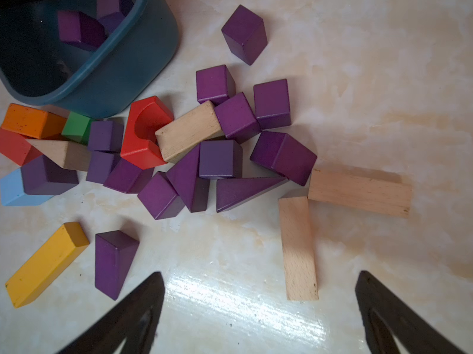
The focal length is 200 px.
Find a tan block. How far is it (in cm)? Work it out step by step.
Position in the image: (187, 132)
Endpoints: (159, 149), (217, 117)
Size in pixels = sqrt((217 - 159)^2 + (149 - 117)^2) = 66 px
Actual size ≈ 6.0 cm
Distance = focal length * actual size / size in pixels = 200 * 6.0 / 66 = 18.2 cm
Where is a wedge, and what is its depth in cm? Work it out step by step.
Position in the image: (112, 260)
Endpoints: (95, 256), (128, 270)
Size in pixels = sqrt((128 - 95)^2 + (270 - 256)^2) = 36 px
Actual size ≈ 3.3 cm
Distance = focal length * actual size / size in pixels = 200 * 3.3 / 36 = 18.3 cm
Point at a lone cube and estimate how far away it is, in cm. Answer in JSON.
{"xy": [244, 34], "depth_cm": 18.1}
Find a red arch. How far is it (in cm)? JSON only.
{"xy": [145, 132], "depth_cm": 19.3}
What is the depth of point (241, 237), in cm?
18.5
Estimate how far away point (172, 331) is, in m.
0.185
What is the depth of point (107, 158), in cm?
20.7
